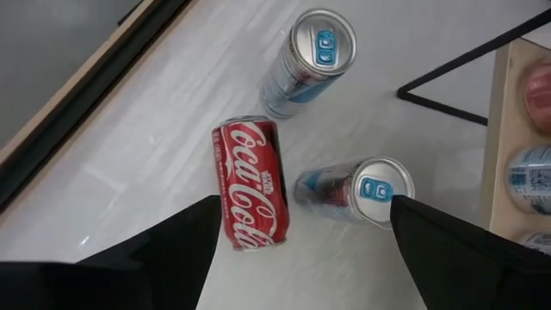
If x-coordinates increased from the right edge toward the left edge, would the small blue-tabbed can at [529, 166] have a lower x-coordinate than the silver can at [316, 56]?
yes
If the image is read out row by row starting from the top, is the small blue-tabbed can at [529, 166] reached after the silver can at [316, 56]?
yes
If the red Coca-Cola can at [245, 142] and the small blue-tabbed can at [529, 166] were both pushed rightward across the camera's view, which of the small blue-tabbed can at [529, 166] or the red Coca-Cola can at [245, 142] would be in the lead?
the small blue-tabbed can
